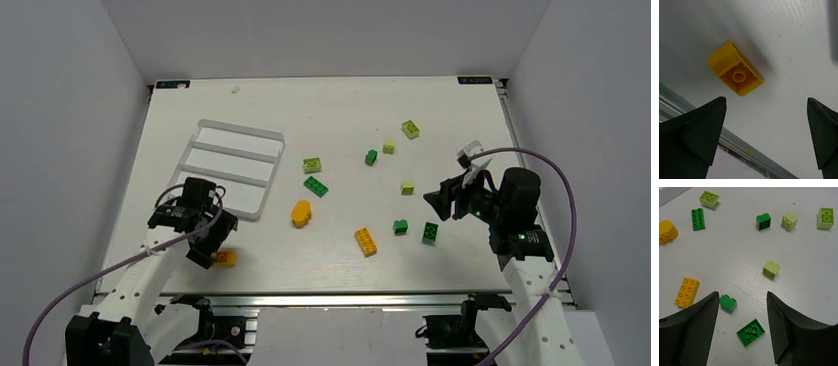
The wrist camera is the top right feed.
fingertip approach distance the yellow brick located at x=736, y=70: 4 cm.
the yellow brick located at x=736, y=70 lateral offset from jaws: Left by 3 cm.
